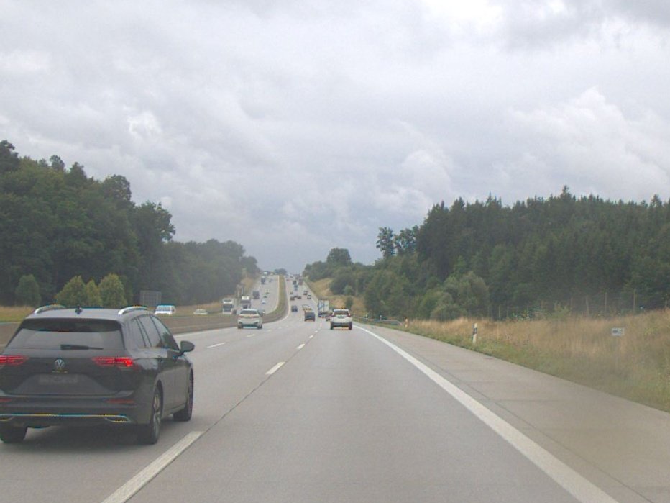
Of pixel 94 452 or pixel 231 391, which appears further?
pixel 231 391

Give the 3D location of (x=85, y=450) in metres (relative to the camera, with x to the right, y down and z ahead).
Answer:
(-2.63, 2.01, 12.29)

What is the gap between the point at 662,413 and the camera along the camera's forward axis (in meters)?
17.3

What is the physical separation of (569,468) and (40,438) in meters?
5.01

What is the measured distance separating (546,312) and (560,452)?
4611cm

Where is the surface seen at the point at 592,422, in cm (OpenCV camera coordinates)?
(359, 226, 1600)

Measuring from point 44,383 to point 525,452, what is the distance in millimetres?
5237

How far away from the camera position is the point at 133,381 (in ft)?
36.3

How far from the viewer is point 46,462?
35.5 ft

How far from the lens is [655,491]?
32.1ft

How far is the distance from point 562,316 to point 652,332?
18383mm

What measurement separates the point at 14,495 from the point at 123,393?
1.50 m

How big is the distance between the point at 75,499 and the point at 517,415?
9.03 metres

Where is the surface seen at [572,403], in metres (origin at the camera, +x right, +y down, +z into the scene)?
(3.96, 2.41, 19.13)

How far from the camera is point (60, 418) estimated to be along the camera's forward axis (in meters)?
9.93

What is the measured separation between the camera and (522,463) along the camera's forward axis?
1155 cm

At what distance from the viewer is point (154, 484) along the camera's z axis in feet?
32.9

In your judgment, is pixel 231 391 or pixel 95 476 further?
pixel 231 391

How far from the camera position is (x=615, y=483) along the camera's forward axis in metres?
10.2

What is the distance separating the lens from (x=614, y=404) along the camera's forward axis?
18958 mm
